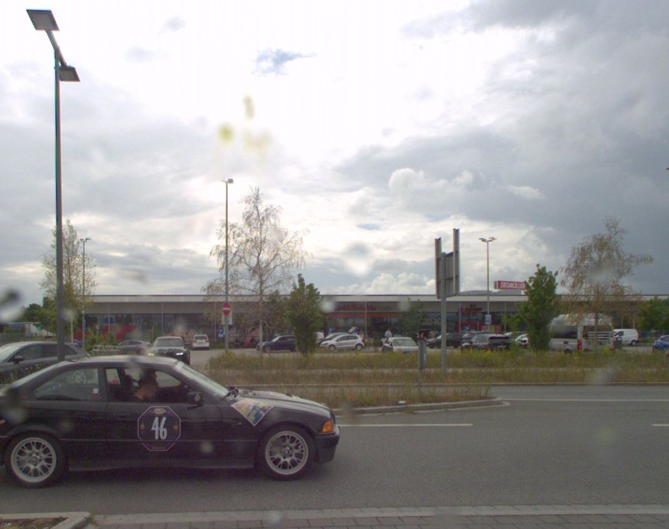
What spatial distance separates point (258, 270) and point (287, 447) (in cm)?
1753

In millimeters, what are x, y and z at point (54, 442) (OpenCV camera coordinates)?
(-2974, 1832, 5050)

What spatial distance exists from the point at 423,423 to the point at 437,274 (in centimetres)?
1055

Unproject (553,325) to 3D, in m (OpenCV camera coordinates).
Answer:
(11.49, 3.42, 31.54)

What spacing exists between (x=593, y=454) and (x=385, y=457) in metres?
2.68

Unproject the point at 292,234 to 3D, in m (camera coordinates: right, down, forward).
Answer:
(-2.02, -1.28, 23.82)

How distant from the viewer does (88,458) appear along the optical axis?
507 centimetres

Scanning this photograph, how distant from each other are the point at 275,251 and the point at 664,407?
17225 mm

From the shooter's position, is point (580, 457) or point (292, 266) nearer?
point (580, 457)

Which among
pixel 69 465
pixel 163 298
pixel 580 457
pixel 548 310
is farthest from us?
pixel 163 298

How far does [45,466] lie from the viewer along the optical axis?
495 centimetres

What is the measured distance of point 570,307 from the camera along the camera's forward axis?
2586cm

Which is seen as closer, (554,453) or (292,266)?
(554,453)

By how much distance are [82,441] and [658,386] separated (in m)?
17.2

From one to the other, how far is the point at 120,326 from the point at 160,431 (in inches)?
2524

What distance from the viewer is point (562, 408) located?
11367 mm

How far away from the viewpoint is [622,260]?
84.0ft

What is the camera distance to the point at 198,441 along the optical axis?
535 centimetres

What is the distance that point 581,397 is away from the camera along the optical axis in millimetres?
13754

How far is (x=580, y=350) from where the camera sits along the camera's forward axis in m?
27.0

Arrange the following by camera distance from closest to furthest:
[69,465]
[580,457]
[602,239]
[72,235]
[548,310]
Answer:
[69,465] → [580,457] → [72,235] → [602,239] → [548,310]

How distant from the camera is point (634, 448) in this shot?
25.3ft

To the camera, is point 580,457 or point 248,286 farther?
point 248,286
